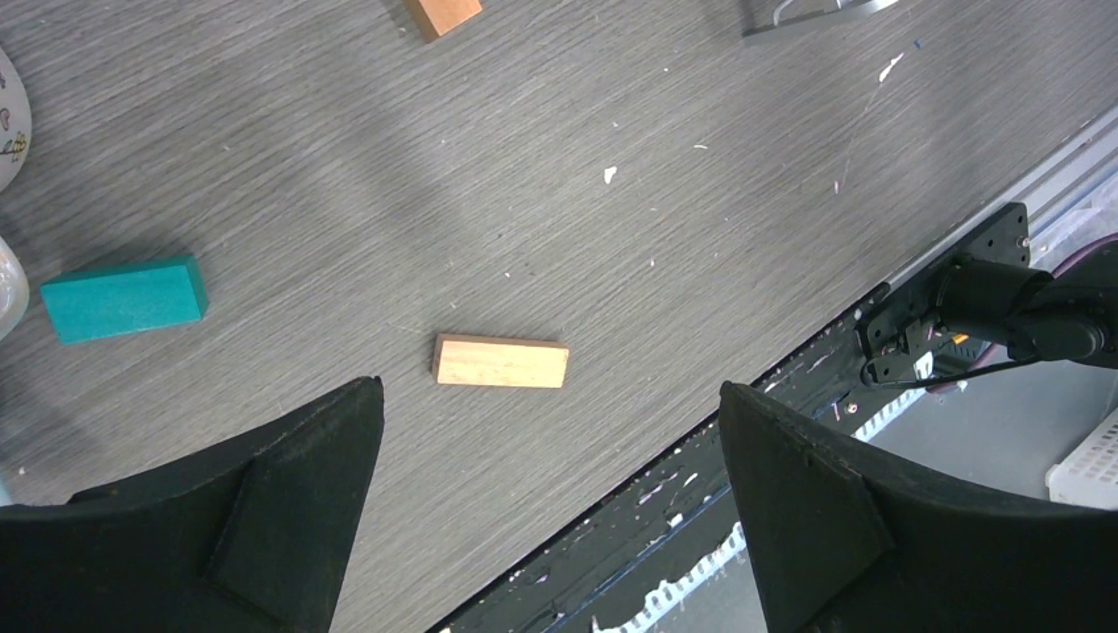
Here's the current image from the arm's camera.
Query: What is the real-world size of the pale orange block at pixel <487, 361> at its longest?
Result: I'd guess 76mm.
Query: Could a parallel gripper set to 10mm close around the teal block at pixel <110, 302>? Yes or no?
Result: no
